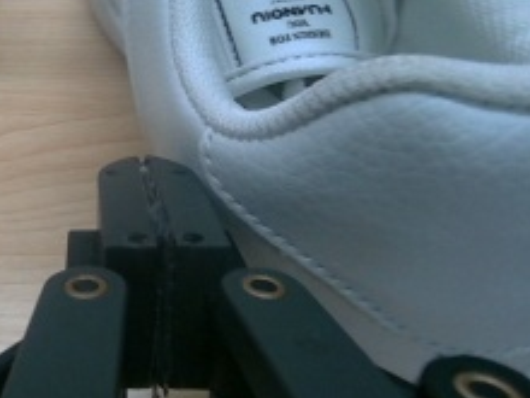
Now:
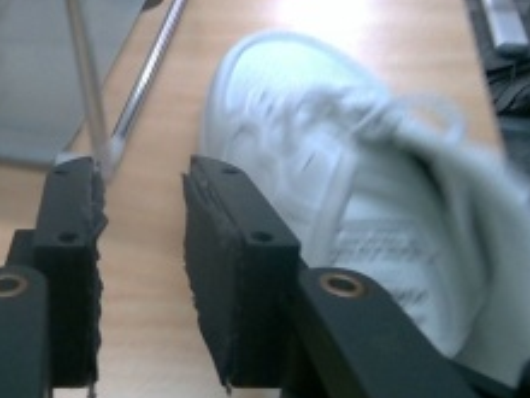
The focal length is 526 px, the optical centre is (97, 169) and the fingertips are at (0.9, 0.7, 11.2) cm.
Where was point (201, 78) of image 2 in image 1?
out of view
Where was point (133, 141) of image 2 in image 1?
out of view
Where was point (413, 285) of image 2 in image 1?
[313, 3]
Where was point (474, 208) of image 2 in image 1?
out of view
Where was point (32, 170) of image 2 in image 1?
out of view
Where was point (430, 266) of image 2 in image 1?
out of view
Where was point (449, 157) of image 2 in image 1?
out of view
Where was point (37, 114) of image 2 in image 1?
out of view
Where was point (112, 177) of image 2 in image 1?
out of view
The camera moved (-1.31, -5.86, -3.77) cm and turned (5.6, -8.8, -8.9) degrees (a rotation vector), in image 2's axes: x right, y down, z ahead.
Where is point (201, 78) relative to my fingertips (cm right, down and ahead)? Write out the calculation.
In image 1: out of view, so can't triangulate
Depth: about 36.1 cm
Right of the camera = (x - centre x) * depth / focal length = (201 - 97) * 36.1 / 526 = 7.1 cm
Down from the camera = (y - centre y) * depth / focal length = (78 - 169) * 36.1 / 526 = -6.2 cm
From the fingertips = (right, down, depth) - fingertips = (7.1, -6.2, 36.1) - (0.9, 0.7, 11.2) = (6.2, -6.9, 24.9) cm
Would closing now pinch that exact spot? no
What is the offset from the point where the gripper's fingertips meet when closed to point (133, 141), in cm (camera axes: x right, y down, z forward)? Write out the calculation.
In image 1: out of view, so can't triangulate
Depth: about 32.6 cm
Right of the camera = (x - centre x) * depth / focal length = (133 - 97) * 32.6 / 526 = 2.2 cm
Down from the camera = (y - centre y) * depth / focal length = (141 - 169) * 32.6 / 526 = -1.7 cm
From the fingertips = (right, down, depth) - fingertips = (2.2, -1.7, 32.6) - (0.9, 0.7, 11.2) = (1.3, -2.4, 21.4) cm
Would closing now pinch that exact spot? no
